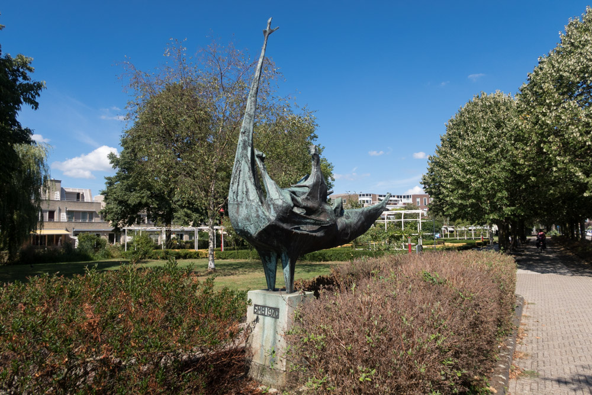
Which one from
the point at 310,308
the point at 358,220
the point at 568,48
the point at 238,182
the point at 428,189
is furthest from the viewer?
the point at 428,189

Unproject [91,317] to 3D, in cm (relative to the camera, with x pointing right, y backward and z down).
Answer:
(-224, -411, 132)

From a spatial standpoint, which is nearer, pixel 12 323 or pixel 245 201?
pixel 12 323

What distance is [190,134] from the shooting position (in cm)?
1925

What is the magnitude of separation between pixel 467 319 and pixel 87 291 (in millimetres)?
5274

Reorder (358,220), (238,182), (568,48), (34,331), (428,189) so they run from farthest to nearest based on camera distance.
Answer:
1. (428,189)
2. (568,48)
3. (358,220)
4. (238,182)
5. (34,331)

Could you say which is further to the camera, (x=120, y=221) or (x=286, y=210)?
(x=120, y=221)

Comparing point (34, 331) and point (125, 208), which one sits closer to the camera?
point (34, 331)

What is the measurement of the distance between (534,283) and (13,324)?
697 inches

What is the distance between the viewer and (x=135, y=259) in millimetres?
7062

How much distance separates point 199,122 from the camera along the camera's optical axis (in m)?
19.3

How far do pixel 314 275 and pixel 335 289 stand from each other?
1241 cm

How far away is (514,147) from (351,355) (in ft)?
66.1

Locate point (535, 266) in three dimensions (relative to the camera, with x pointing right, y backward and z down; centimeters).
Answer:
(1362, -2133, 394)

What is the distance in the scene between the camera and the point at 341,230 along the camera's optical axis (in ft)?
22.2

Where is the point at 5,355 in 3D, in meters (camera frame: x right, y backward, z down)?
(-2.68, -3.46, 1.46)

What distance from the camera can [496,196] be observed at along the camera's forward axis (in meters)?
20.9

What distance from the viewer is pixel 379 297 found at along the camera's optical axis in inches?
174

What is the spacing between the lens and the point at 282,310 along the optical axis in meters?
5.27

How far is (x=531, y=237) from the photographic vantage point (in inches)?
3125

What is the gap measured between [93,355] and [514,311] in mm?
8739

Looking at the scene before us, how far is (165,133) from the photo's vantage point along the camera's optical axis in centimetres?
1934

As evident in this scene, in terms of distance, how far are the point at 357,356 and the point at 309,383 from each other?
1.81ft
